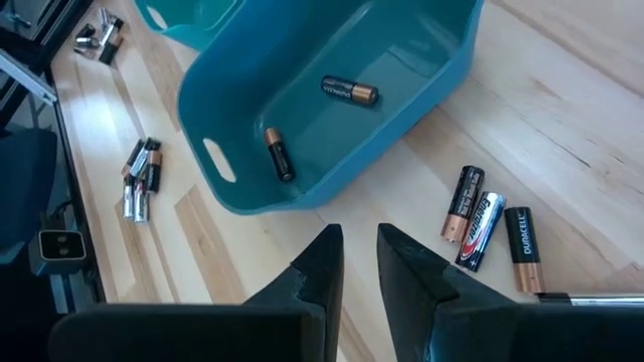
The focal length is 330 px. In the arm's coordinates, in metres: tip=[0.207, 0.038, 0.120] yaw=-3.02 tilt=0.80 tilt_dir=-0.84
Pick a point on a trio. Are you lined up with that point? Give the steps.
Trio: at (490, 230)
Spot straight below the gripper: (441, 257)
Offset right in the picture ≈ 0.032 m
Offset up in the picture ≈ 0.015 m
Picture right, in the arm's axes = (cos(yaw), sin(yaw)) = (cos(-3.02), sin(-3.02)) = (-0.993, -0.121)
Picture up, in the arm's axes = (-sin(yaw), cos(yaw)) = (0.121, -0.993)
Move = offset right × picture right + offset up × picture up = 0.032 × (-0.993, -0.121) + 0.015 × (0.121, -0.993) = (-0.030, -0.019) m
Target = tip + move = (0.207, 0.038) + (-0.030, -0.019) = (0.177, 0.019) m
Length of the move = √((-0.030)² + (-0.019)²) = 0.036 m
Lined up (within 0.02 m)? 0.036 ≥ 0.02, so no
